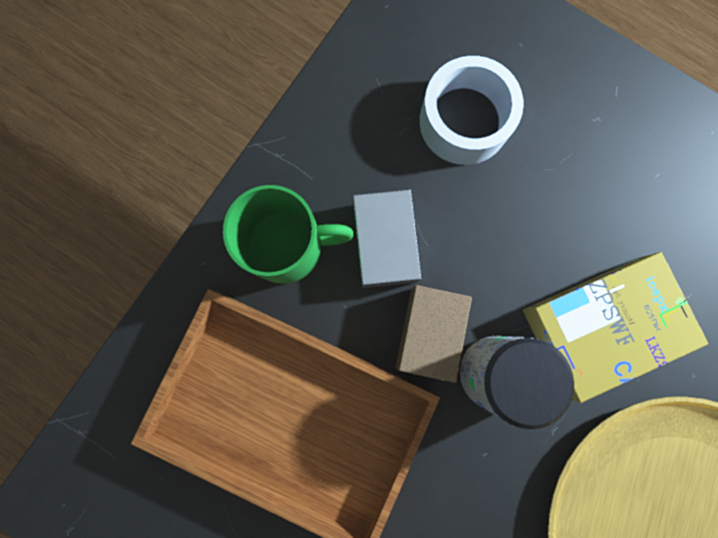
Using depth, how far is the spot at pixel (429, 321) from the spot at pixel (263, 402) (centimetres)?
18.4
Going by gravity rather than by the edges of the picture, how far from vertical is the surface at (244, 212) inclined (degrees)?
1
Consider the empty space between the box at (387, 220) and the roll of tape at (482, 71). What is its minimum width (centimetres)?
5.9
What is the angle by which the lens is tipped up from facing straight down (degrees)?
7
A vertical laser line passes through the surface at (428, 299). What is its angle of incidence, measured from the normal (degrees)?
0
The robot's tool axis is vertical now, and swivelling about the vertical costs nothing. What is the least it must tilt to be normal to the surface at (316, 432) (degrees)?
0
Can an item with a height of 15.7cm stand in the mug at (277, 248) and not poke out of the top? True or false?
False.
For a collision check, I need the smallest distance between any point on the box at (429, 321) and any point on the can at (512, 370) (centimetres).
0.9
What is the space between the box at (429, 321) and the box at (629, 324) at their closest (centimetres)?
6.3
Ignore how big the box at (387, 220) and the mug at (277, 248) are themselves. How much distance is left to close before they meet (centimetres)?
0.5
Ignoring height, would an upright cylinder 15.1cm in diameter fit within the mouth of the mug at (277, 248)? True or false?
False.
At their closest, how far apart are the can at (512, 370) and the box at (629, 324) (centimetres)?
1.6
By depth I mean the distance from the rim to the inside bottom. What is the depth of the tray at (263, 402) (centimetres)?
2.9
